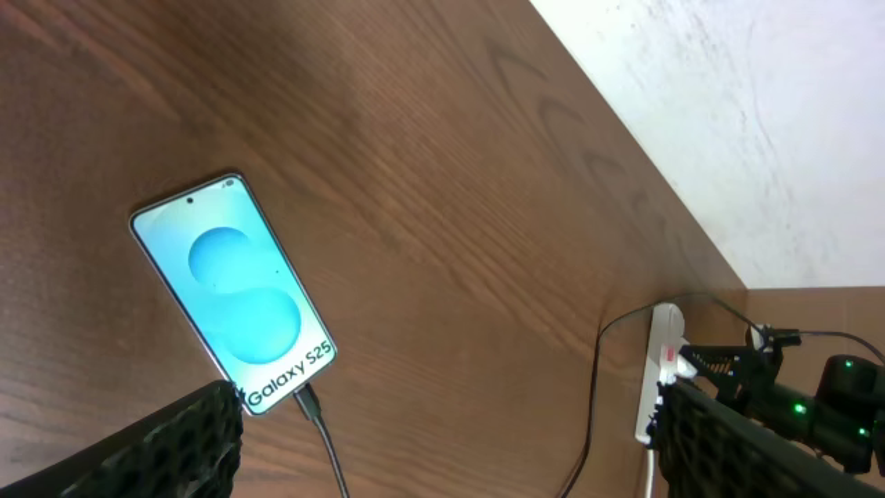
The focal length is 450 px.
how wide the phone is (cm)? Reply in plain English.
Best guess: 6.8 cm.
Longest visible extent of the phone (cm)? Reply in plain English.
Best guess, 14.2 cm.
